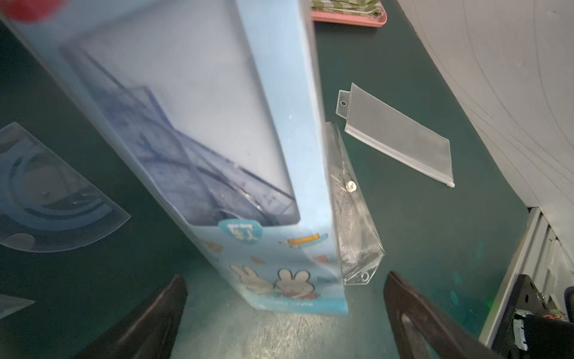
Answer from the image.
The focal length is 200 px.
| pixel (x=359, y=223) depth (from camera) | 244 mm. |
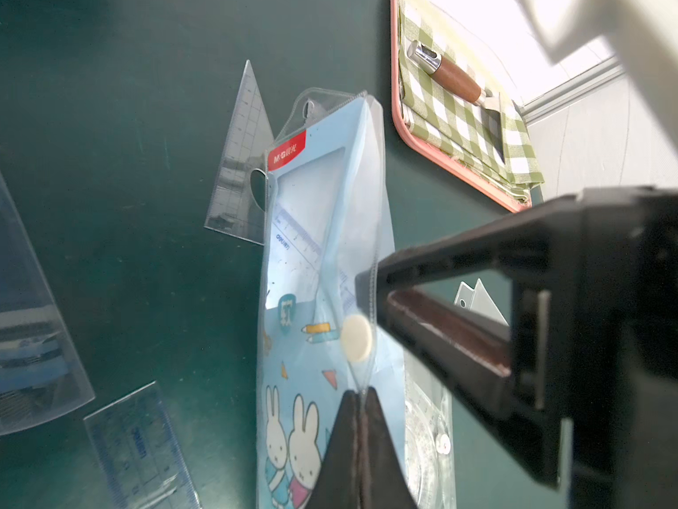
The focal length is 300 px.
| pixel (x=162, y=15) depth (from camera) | 175 mm. |
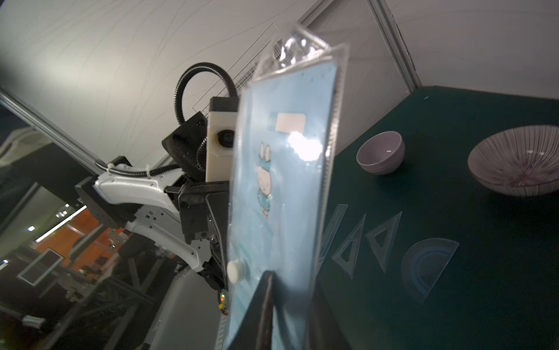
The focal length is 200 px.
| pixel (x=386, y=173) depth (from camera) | 484 mm. |
